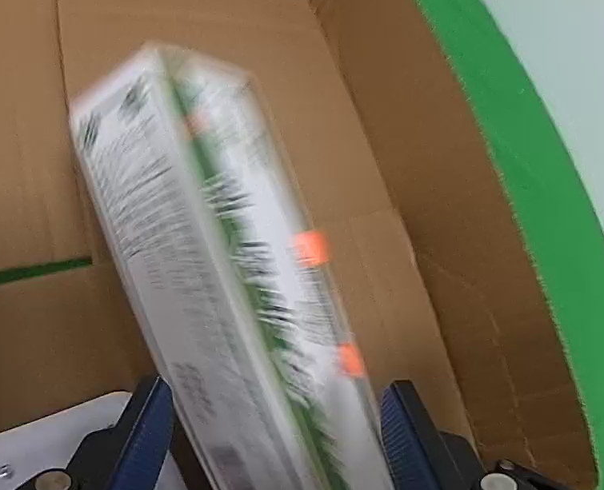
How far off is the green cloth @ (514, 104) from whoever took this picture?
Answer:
52.2 centimeters
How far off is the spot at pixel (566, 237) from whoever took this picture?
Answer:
47.8 centimeters
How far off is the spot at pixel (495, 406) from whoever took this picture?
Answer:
24.5 centimeters
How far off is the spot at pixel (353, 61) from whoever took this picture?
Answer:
29.4 centimeters
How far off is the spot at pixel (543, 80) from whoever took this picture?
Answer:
55.8 centimeters
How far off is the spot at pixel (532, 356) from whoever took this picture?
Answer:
22.9 centimeters
